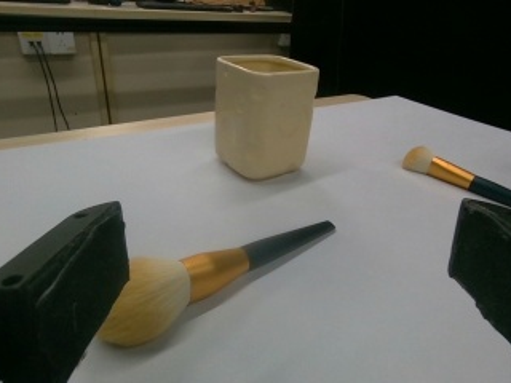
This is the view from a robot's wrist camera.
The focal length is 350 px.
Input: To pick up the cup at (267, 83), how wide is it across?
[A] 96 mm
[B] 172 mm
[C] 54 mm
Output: A
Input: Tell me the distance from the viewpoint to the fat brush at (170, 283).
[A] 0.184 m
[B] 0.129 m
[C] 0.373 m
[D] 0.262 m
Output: A
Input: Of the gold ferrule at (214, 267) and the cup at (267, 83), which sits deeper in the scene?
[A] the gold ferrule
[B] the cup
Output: B
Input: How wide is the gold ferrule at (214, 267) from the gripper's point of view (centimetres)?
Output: 2.2 cm
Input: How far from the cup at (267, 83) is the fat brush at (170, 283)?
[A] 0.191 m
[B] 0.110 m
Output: A
